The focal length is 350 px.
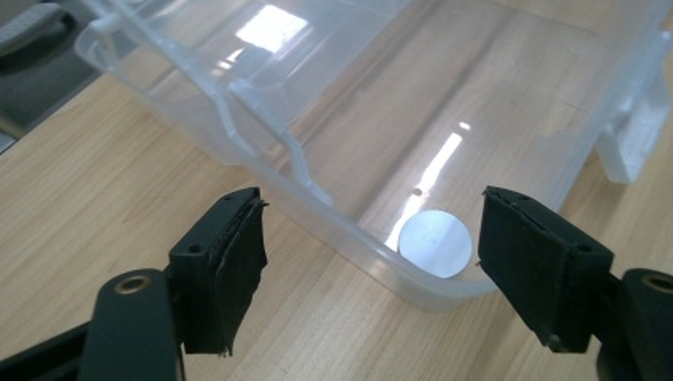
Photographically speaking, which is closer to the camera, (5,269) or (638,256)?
(638,256)

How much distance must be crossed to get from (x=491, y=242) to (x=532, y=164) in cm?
20.1

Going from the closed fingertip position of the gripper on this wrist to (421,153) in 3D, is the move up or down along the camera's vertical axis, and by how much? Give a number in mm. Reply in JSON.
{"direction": "up", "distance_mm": 39}

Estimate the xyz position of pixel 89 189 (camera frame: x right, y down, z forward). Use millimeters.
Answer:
(-229, -1, 316)

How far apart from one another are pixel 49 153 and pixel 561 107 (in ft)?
1.586

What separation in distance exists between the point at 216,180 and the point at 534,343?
10.43 inches

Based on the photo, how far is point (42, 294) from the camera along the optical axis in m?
0.274

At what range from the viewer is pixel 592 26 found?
323 millimetres

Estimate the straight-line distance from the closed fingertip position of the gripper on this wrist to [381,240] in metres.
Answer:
0.146

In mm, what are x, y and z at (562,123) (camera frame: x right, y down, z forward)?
(184, -55, 279)

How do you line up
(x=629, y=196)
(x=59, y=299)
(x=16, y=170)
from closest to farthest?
(x=629, y=196) → (x=59, y=299) → (x=16, y=170)

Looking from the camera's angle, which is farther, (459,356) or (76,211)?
(76,211)

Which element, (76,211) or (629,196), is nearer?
(629,196)

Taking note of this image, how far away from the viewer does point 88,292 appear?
0.268 m

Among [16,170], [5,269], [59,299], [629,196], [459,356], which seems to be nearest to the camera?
[459,356]

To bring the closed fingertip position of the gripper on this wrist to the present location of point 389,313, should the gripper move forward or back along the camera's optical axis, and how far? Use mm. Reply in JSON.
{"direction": "forward", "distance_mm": 118}

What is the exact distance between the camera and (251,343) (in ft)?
0.767

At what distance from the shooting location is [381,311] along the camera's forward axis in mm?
232

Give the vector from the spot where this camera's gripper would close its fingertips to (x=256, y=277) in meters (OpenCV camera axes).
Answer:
(-0.031, 0.016, -0.020)

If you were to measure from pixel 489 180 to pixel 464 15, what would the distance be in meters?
0.195

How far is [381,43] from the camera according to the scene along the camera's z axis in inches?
13.82

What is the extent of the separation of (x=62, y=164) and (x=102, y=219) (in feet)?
0.302

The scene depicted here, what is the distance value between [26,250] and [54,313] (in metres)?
0.074

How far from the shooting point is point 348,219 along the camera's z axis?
0.875 ft

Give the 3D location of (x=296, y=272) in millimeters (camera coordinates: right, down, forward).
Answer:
(-30, 60, 253)

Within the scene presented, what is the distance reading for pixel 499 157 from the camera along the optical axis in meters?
0.273

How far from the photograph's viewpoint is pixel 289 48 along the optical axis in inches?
14.47
